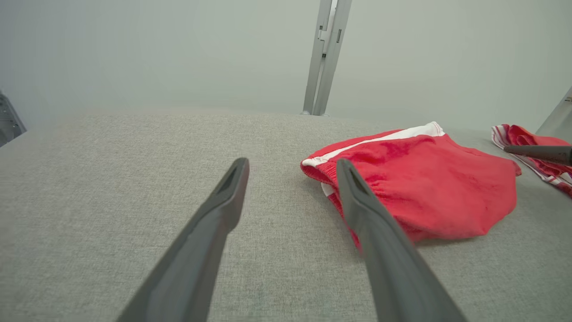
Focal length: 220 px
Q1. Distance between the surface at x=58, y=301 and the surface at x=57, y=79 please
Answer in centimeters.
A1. 81.4 centimeters

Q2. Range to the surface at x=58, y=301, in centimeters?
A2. 14.3 centimeters

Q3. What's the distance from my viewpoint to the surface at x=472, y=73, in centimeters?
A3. 70.5 centimeters

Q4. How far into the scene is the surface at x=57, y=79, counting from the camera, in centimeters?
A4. 64.0 centimeters

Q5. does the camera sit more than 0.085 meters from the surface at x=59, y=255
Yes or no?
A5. yes

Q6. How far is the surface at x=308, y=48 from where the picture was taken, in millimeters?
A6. 642 millimeters

